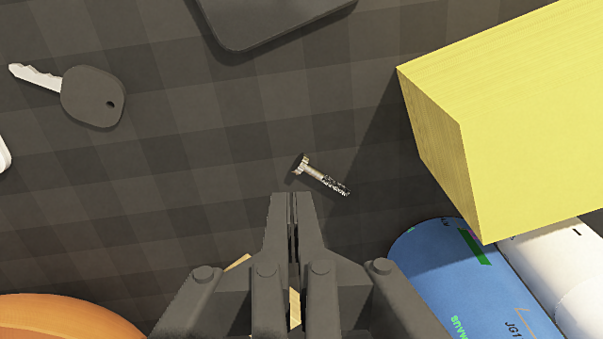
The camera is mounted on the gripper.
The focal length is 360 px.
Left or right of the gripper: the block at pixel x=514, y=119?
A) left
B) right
B)

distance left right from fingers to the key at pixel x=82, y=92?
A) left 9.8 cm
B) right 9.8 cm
A)

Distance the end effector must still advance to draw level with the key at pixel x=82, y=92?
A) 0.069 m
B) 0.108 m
A)

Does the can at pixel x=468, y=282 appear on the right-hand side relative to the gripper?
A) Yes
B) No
A)

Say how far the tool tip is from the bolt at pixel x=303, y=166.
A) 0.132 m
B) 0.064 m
B)

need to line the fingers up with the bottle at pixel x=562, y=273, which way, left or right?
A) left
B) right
B)

